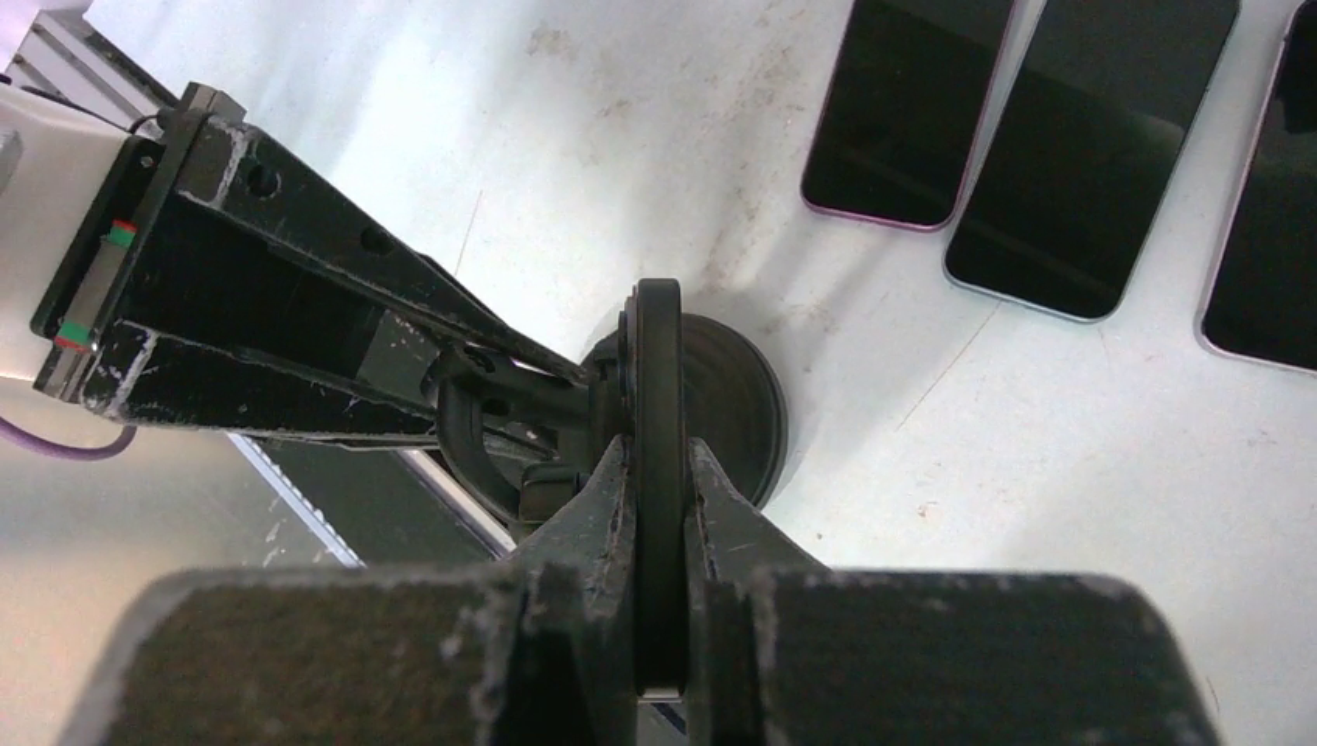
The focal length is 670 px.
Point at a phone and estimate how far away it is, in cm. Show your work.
Location: (1122, 55)
Edge pixels: (1006, 106), (1172, 171)
Size in the image = √((1172 - 1006)² + (171 - 106)²) = 178 px
True size ≈ 7.0 cm
Distance from the camera = focal length × true size / size in the image = 670 × 7.0 / 178 = 26.3 cm
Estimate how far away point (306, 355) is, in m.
0.200
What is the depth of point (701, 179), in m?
0.339
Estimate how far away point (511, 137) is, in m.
0.379
